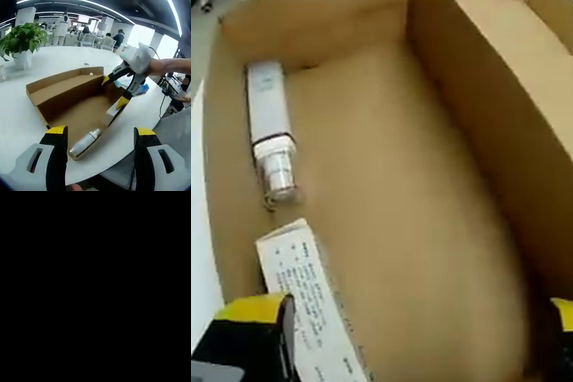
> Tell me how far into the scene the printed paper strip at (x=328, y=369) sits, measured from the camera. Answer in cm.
~12 cm
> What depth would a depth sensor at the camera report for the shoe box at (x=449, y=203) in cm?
~21 cm
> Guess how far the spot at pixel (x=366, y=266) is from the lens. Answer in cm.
~20 cm
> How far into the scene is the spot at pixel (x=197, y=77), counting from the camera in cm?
~134 cm
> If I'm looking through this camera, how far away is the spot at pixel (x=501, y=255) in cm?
~19 cm
